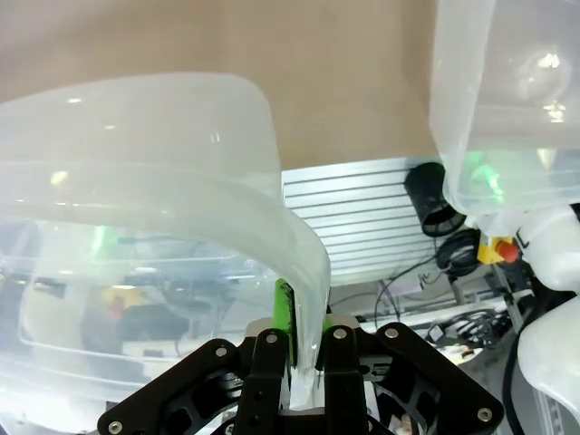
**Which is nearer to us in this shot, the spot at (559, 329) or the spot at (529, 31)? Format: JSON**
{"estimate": "spot at (529, 31)"}

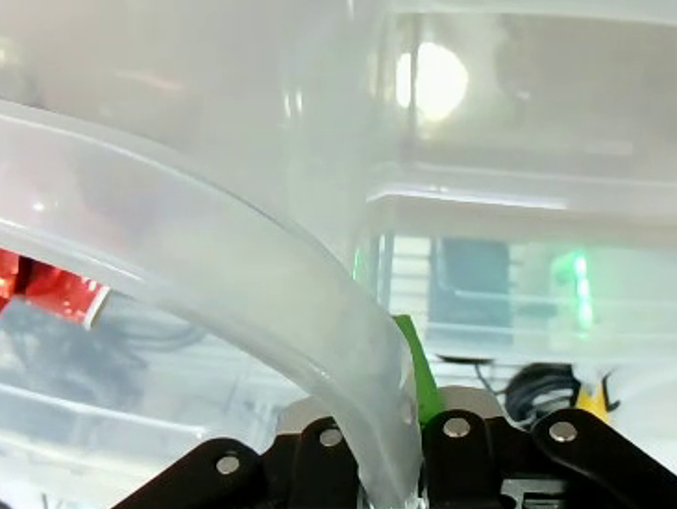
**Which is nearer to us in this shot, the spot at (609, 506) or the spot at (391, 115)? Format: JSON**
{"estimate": "spot at (609, 506)"}

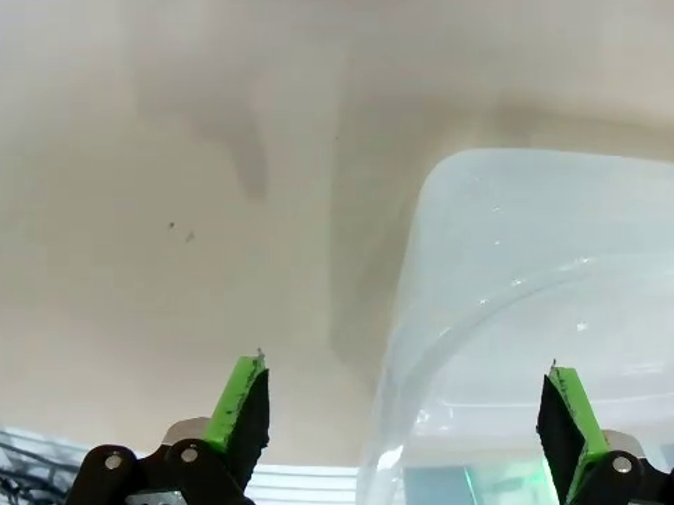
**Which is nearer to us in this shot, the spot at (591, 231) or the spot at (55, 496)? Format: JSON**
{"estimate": "spot at (591, 231)"}

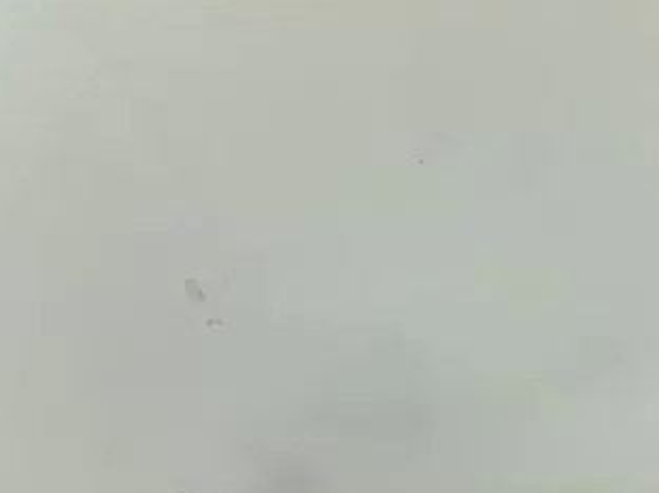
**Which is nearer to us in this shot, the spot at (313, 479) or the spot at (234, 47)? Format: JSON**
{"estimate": "spot at (313, 479)"}

